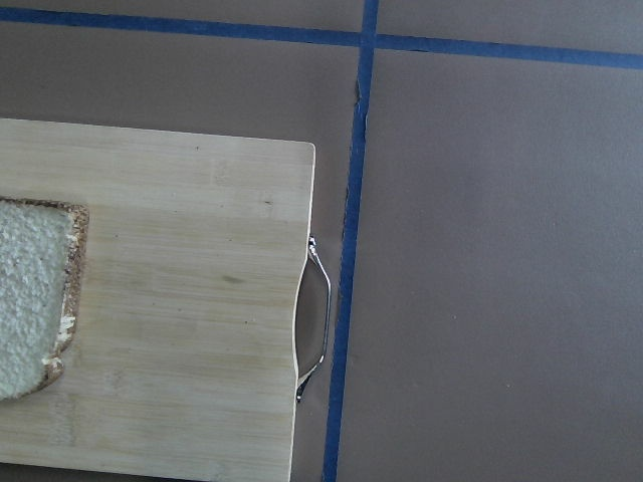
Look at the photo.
### Distance of pixel column 517, row 191 from camera < 6 inches?
No

### what is distance of pixel column 439, row 48 to the camera
13.2 inches

### How much distance separates the camera from pixel column 153, row 433?
12.9 inches

### Could you tell me how far apart pixel column 468, row 175 and pixel column 153, row 433 really are?
11.4 inches

